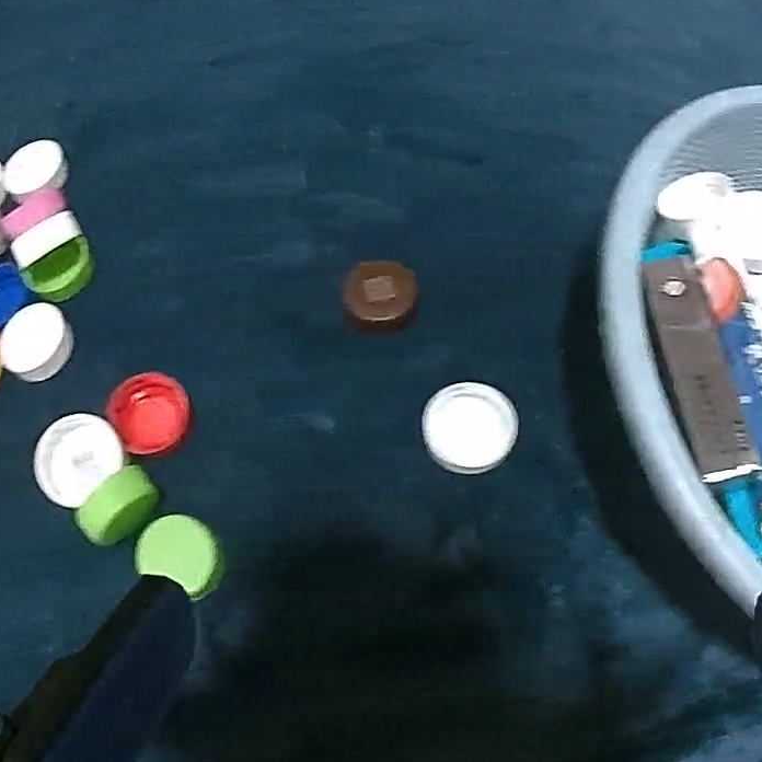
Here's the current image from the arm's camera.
After trading the spots of the loose caps and the green cap located at <177, 556>, which way would the green cap located at <177, 556> have moved in the picture, right or left?
Options: left | right
left
If the arm picks up objects in order from the left of the image to the right, which does it grab first, the white cap located at <470, 427> or the loose caps?
Options: the white cap | the loose caps
the loose caps
In a list sorted by decreasing x-coordinate, would an object exactly at the image centre come before or after the green cap located at <177, 556>?
Options: after | before
before
Cropping in from just one edge, from which edge, top or bottom, would the white cap located at <470, 427> survive longer than the loose caps?
Options: top | bottom
top
